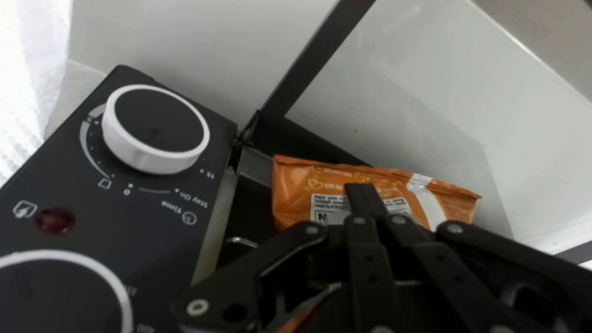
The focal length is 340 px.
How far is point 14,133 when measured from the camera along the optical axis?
0.14m

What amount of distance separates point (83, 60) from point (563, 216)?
32.4 cm

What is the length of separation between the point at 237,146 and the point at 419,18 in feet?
0.38

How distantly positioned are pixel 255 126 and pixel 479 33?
118 mm

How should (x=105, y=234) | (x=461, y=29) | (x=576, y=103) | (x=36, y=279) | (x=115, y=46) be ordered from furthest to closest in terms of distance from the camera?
(x=115, y=46), (x=576, y=103), (x=461, y=29), (x=105, y=234), (x=36, y=279)

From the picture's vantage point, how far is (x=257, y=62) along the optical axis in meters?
0.20

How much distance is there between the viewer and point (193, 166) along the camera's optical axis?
0.536 feet

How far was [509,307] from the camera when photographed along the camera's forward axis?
77 mm

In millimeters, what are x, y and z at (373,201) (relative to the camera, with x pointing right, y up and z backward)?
(32, -14, -145)

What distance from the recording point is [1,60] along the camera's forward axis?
0.13 m

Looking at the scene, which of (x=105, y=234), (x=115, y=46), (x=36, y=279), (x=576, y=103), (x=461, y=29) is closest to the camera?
(x=36, y=279)

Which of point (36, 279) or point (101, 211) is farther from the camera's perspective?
point (101, 211)

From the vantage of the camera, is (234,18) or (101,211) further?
(234,18)

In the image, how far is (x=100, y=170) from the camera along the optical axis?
0.442ft

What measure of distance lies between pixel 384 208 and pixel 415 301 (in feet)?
0.18

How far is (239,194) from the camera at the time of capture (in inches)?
7.98

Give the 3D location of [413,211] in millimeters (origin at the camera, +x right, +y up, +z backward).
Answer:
(57, -22, -170)

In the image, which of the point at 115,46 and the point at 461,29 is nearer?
the point at 461,29

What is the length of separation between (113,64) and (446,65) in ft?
0.61

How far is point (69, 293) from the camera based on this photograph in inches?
3.54

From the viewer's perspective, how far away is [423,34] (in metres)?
0.15

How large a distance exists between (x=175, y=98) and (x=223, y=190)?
0.165 feet

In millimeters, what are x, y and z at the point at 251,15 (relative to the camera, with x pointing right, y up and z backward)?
(-26, 85, -188)
